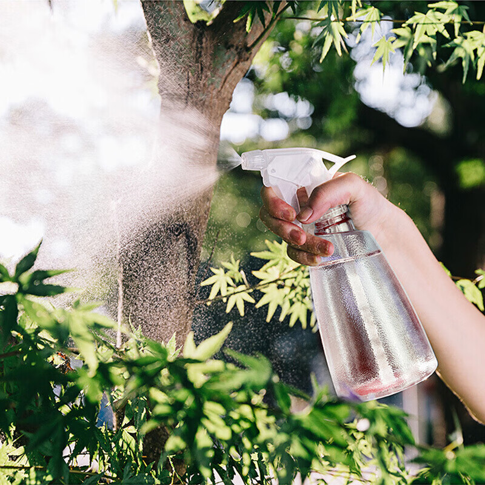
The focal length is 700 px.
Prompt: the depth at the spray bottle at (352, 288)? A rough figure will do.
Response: 23 in

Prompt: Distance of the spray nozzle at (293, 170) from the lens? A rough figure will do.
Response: 23 in

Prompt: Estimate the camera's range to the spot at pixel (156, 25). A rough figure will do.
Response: 26 in

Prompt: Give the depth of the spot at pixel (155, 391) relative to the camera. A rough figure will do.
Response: 16 in

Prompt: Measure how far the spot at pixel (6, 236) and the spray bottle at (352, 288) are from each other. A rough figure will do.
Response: 12 in

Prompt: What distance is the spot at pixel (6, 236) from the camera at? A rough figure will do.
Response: 25 in

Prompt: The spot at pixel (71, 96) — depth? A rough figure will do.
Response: 27 in

